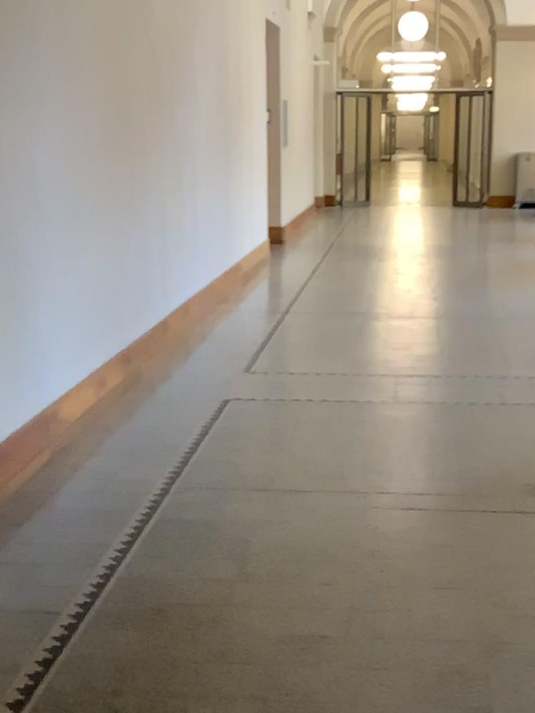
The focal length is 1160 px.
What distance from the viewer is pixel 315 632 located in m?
3.47

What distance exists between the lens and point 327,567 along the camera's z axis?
3.99 m

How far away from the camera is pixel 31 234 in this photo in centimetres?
498

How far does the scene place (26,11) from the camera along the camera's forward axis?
4.90 m

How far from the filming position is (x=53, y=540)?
14.1 feet

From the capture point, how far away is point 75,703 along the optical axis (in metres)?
3.03

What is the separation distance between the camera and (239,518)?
14.7ft

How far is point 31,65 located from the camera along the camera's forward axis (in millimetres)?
4953

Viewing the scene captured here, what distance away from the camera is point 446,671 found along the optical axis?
3215 millimetres
